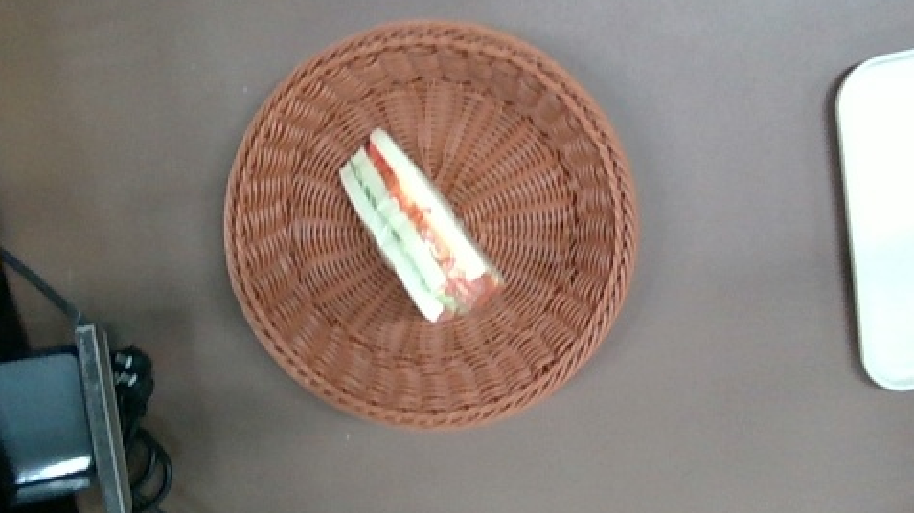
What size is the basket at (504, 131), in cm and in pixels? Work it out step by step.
Physical size ≈ 29.5 cm
Edges: (225, 224), (637, 224)
Size in pixels = 637 − 225 = 412 px
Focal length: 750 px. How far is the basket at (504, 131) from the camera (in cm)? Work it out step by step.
Depth = focal length × physical size ÷ size in pixels = 750 × 29.5 ÷ 412 = 53.7 cm
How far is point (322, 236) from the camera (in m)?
0.578
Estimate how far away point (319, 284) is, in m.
0.584
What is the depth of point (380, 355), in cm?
59.0
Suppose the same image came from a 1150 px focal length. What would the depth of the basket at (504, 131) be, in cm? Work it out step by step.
Depth = focal length × physical size ÷ size in pixels = 1150 × 29.5 ÷ 412 = 82.3 cm
